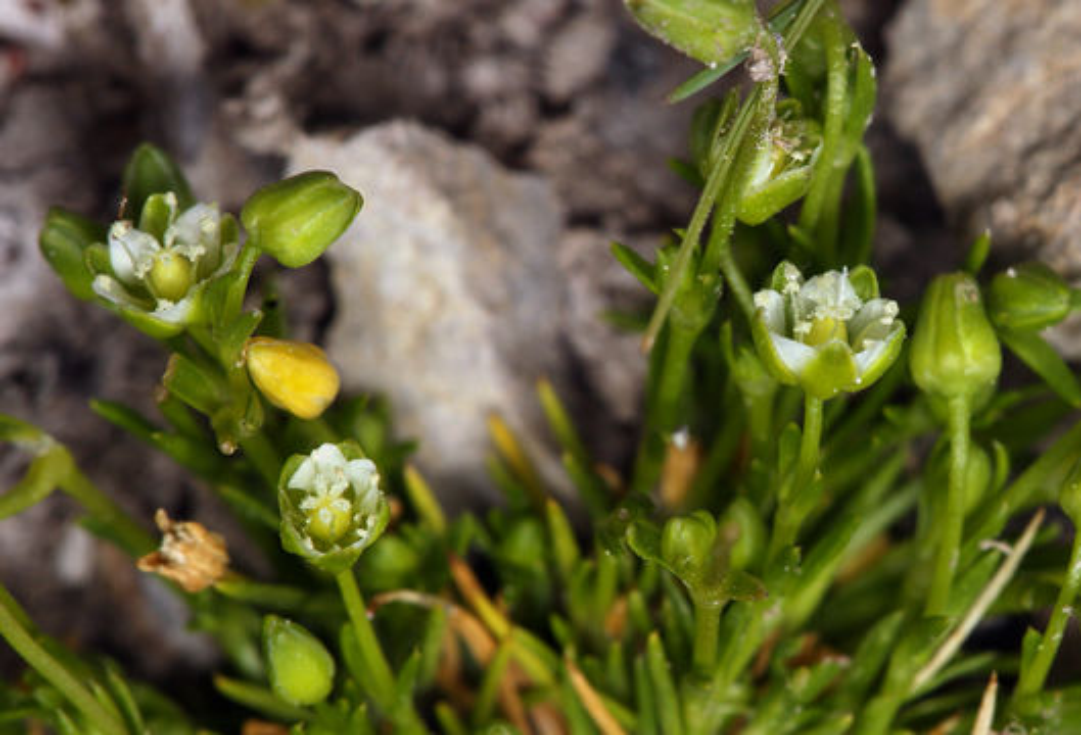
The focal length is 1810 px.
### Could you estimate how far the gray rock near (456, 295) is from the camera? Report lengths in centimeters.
approximately 7.6 centimeters

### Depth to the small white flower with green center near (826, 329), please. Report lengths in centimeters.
approximately 5.9 centimeters

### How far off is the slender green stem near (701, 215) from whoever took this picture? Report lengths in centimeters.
approximately 5.6 centimeters

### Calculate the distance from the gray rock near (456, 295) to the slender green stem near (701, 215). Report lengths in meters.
approximately 0.022 meters

